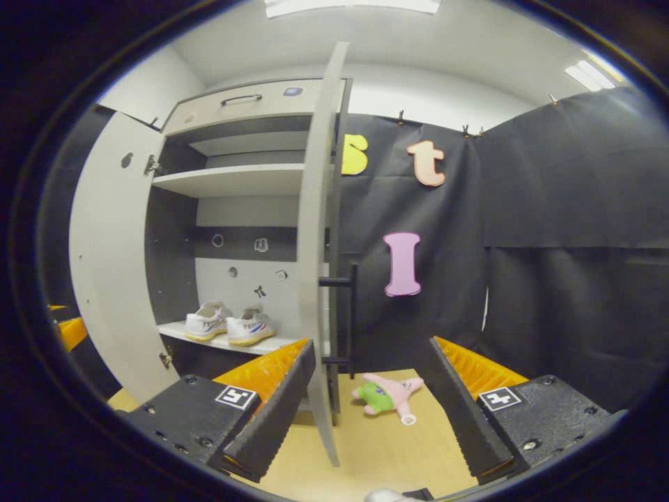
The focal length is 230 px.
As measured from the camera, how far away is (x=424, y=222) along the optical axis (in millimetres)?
953

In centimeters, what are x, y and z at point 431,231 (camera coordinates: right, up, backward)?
(43.8, 10.6, -95.0)

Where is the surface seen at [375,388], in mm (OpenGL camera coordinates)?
(121, -532, -622)

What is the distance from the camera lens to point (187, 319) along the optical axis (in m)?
0.43

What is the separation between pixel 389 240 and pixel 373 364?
703 millimetres

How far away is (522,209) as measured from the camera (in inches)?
26.77

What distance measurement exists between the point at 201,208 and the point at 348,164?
673 millimetres

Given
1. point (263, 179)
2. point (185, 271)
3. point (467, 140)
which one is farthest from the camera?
point (467, 140)

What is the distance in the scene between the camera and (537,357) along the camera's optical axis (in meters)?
0.55

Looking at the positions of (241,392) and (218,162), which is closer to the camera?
(241,392)

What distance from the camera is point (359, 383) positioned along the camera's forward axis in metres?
0.78

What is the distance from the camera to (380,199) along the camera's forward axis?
3.174 ft

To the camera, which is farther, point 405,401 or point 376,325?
point 376,325

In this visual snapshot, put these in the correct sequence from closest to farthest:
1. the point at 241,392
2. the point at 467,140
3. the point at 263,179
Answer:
the point at 241,392
the point at 263,179
the point at 467,140

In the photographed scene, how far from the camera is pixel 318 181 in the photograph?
0.17m

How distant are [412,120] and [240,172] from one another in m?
0.99

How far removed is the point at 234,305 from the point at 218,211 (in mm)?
369

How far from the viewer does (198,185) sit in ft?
1.72

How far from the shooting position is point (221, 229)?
70.1 cm

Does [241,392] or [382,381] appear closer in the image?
[241,392]

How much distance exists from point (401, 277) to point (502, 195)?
25.87 inches

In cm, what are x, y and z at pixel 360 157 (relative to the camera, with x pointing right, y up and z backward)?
(11.0, 50.6, -97.3)
